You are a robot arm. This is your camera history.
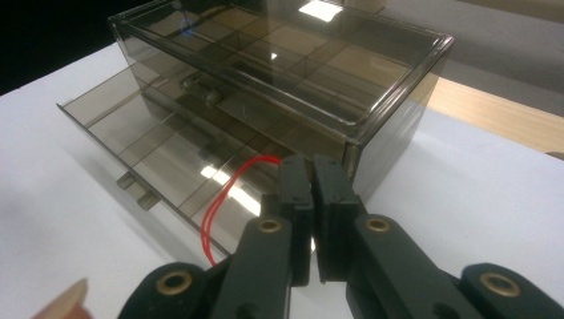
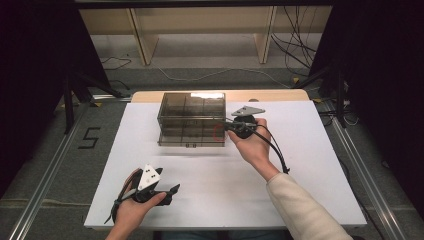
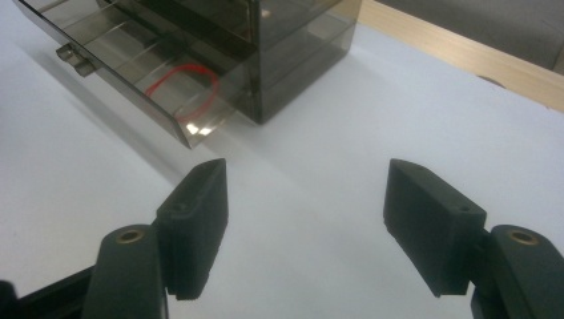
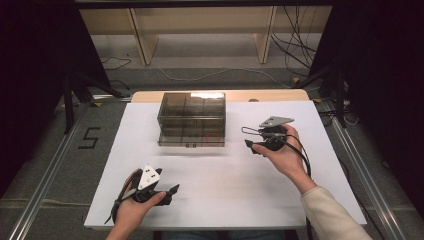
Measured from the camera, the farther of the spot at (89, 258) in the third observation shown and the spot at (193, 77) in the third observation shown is the spot at (193, 77) in the third observation shown.
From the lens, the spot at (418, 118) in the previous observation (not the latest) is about 25.3 cm away.
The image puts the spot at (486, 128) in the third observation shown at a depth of 25.0 cm.
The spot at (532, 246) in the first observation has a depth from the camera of 20.9 cm.
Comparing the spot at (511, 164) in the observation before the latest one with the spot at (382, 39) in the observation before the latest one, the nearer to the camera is the spot at (511, 164) in the observation before the latest one.
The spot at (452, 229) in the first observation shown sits 22.0 cm from the camera.
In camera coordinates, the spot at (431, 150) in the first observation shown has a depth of 26.9 cm.
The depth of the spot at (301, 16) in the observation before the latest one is 19.4 cm.
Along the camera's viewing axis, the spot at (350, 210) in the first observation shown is 7.4 cm out.
